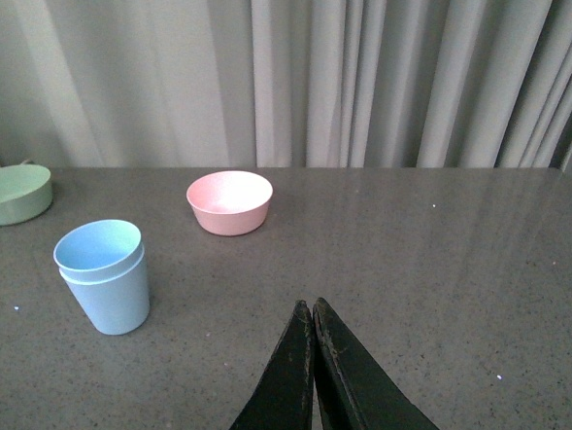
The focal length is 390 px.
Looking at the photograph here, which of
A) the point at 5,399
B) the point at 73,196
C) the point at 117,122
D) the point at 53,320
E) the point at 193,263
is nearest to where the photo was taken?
the point at 5,399

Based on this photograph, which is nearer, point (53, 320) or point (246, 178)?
point (53, 320)

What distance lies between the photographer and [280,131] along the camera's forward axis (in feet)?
2.214

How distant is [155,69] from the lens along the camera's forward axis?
62.8 cm

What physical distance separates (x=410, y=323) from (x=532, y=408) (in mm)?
122

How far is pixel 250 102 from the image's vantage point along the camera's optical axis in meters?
0.658

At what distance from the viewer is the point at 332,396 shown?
7.6 cm

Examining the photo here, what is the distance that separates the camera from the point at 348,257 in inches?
19.58

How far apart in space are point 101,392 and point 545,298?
471 millimetres

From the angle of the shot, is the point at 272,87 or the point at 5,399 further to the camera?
the point at 272,87

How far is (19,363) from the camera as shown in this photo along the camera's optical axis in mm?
355

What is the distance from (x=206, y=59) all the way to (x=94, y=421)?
1.668 feet

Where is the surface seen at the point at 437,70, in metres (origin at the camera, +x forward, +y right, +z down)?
(0.635, 0.247, -0.235)

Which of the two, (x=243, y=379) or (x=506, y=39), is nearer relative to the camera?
(x=243, y=379)

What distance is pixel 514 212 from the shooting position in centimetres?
59.2

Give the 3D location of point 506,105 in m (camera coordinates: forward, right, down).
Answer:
(0.637, 0.360, -0.179)

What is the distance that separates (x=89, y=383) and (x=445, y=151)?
0.649 metres

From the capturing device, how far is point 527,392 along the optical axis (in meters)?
0.336

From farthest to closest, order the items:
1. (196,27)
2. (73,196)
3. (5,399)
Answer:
(73,196) > (196,27) > (5,399)

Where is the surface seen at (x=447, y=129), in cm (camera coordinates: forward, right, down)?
(67.5, 27.9, -14.7)

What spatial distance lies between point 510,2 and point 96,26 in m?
0.619

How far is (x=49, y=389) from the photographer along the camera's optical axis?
1.090ft
